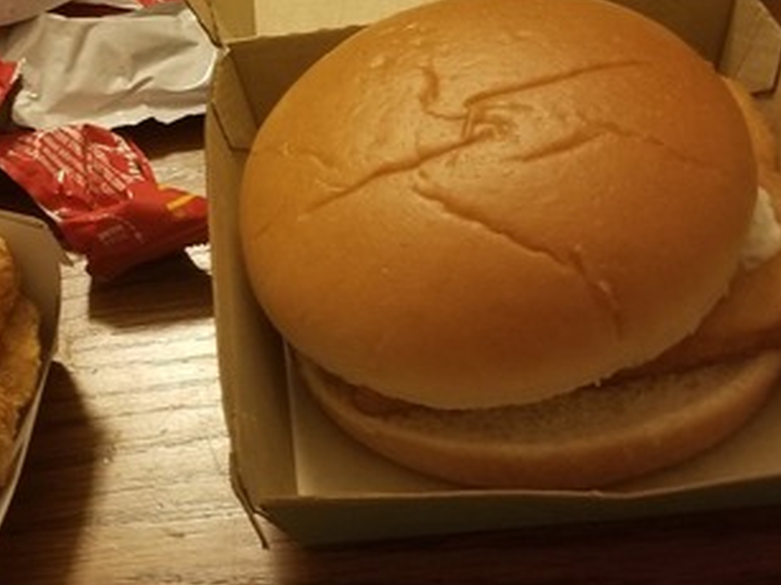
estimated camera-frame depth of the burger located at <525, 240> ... 14.1 inches.
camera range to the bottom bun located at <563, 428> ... 14.6 inches.
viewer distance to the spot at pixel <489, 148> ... 14.4 inches.
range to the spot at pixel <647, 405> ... 14.6 inches.
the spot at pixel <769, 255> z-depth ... 14.6 inches.
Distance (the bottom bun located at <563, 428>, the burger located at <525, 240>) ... 1.5 inches.
